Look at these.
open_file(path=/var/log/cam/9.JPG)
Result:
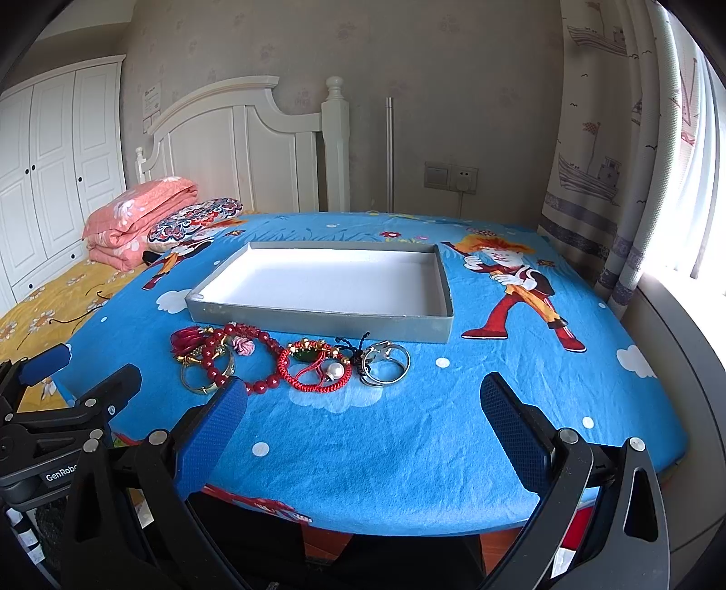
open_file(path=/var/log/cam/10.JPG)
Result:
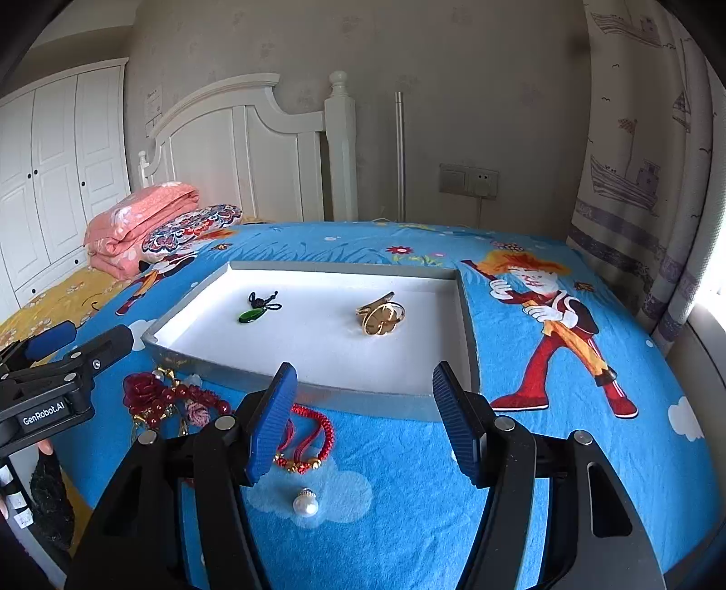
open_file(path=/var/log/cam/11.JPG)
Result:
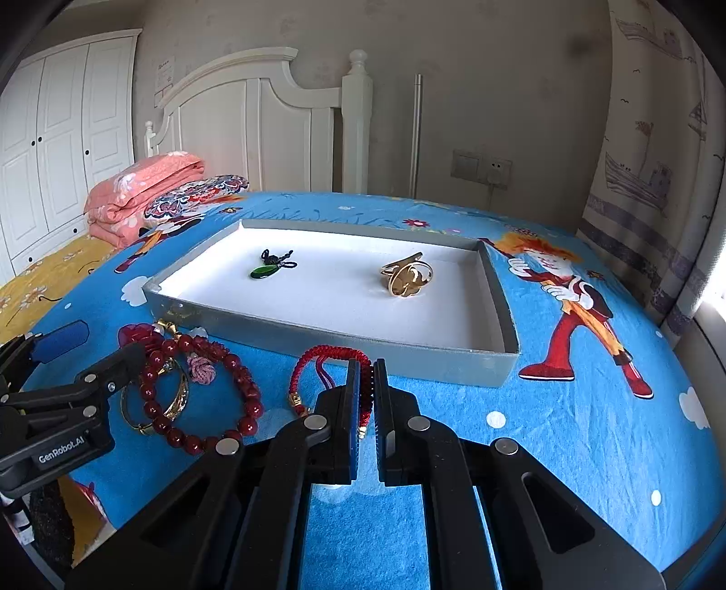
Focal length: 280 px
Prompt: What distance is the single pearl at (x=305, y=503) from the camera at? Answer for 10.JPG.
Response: Around 0.118 m.

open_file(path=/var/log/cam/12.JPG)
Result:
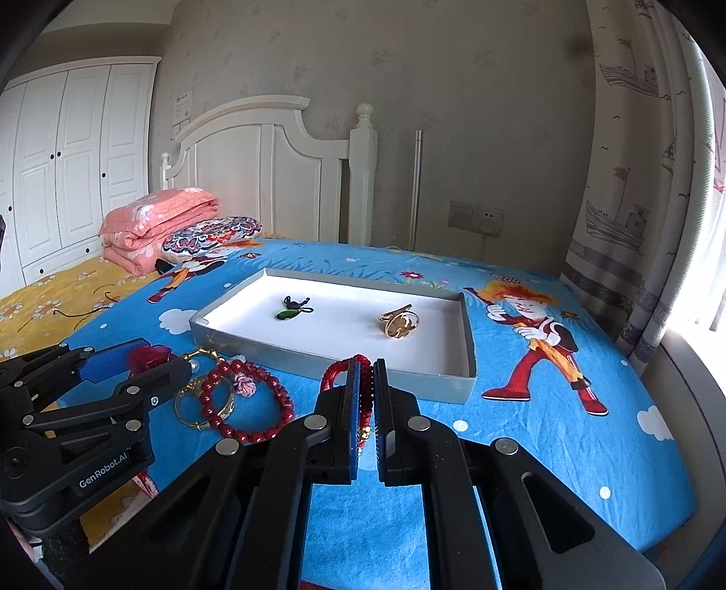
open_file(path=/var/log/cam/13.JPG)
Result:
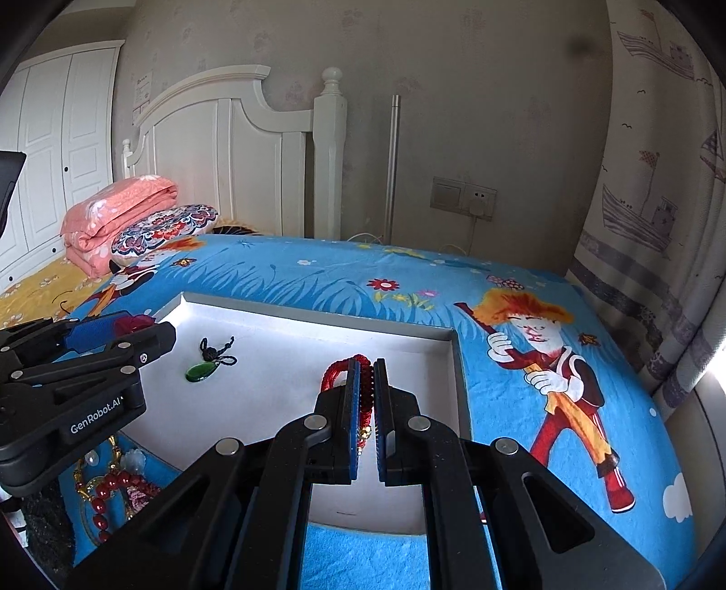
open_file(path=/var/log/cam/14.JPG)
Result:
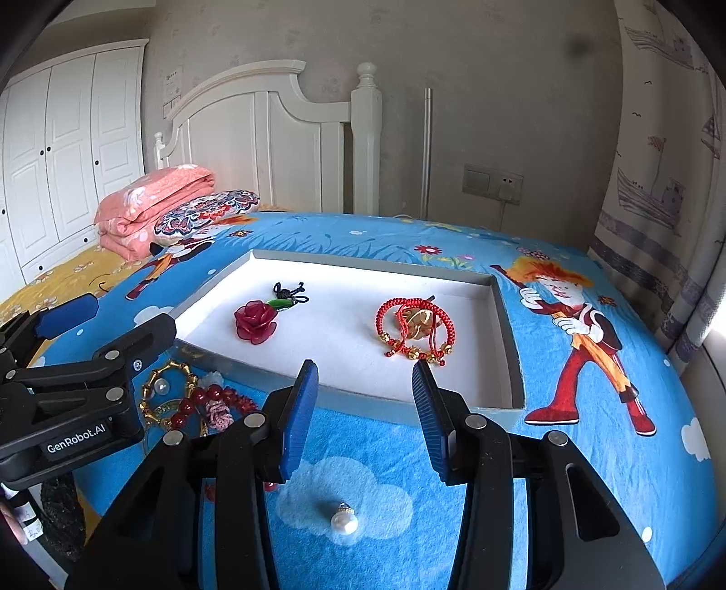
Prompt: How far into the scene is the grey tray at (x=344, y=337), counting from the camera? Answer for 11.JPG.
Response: I'd say 0.156 m.

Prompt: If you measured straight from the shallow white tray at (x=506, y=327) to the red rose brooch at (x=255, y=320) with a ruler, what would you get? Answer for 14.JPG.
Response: Estimated: 0.211 m.

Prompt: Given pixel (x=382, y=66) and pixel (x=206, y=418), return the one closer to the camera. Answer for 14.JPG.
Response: Should be pixel (x=206, y=418).

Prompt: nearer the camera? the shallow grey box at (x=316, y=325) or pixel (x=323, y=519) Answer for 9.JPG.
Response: That's pixel (x=323, y=519).

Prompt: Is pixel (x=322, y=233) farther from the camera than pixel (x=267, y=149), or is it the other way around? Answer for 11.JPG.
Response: Pixel (x=267, y=149) is farther.

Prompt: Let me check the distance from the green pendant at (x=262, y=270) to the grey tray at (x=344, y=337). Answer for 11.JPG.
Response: ~0.143 m

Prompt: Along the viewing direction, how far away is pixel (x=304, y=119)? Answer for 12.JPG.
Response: The camera is 0.923 m from pixel (x=304, y=119).

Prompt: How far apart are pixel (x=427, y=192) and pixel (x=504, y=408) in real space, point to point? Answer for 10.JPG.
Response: Estimated: 0.740 m.

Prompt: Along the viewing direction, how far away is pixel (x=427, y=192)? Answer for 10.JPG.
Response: I'd estimate 0.789 m.

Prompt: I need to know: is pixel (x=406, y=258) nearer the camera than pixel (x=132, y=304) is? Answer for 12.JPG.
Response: No

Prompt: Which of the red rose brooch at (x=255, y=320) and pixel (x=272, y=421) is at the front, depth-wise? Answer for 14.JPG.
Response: The nearer one is pixel (x=272, y=421).

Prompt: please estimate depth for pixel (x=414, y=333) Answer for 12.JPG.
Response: It's roughly 0.317 m from the lens.

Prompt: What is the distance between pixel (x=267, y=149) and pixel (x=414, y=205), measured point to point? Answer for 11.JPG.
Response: Around 0.738 m.

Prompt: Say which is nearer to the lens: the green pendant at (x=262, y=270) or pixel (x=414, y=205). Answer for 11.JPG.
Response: It's the green pendant at (x=262, y=270).

